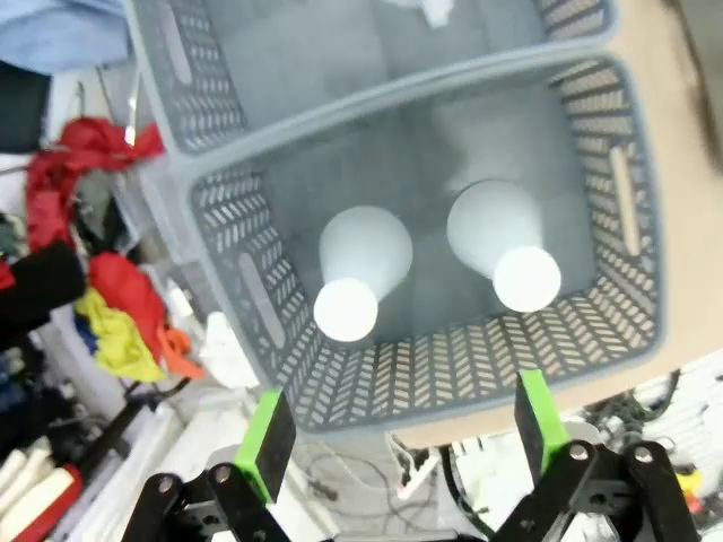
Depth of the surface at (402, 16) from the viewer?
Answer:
Roughly 300 millimeters
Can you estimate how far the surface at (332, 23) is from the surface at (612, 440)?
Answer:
Roughly 723 millimeters
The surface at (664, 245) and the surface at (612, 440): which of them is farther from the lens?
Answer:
The surface at (612, 440)
